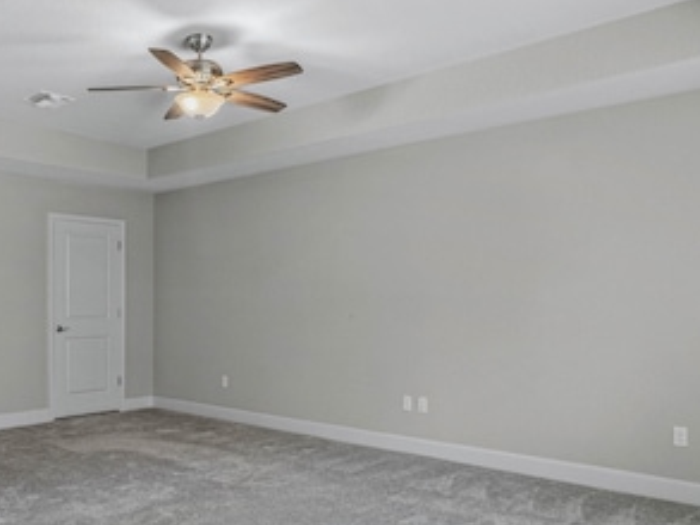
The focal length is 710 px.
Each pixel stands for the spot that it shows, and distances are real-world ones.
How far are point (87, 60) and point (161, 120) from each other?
143cm

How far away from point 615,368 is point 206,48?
3229 millimetres

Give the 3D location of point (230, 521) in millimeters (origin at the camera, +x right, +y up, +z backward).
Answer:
(-645, -1391, -3686)

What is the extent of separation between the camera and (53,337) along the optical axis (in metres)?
6.42

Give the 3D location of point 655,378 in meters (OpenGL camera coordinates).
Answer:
(1.79, -0.73, -4.81)

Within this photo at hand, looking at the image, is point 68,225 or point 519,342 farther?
point 68,225

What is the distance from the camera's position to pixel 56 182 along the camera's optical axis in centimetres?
650

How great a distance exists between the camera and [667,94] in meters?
4.83

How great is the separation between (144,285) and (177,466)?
3050 mm

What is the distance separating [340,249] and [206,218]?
168 cm

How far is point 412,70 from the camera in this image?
4909 millimetres

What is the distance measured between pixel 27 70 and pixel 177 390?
12.8 feet

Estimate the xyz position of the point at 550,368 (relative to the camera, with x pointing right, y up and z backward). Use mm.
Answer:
(1288, -734, -5165)

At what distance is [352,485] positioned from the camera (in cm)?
460

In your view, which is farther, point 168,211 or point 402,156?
point 168,211

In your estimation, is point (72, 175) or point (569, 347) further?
point (72, 175)

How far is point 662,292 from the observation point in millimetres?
4824

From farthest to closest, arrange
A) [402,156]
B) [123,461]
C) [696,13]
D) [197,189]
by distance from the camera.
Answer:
[197,189], [402,156], [123,461], [696,13]

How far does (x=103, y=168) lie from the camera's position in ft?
20.4

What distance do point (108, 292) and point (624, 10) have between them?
5046 millimetres

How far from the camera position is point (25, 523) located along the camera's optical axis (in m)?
3.39

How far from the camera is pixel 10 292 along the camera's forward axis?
6.10 meters

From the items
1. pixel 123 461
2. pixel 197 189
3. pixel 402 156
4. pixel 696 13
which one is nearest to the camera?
pixel 696 13
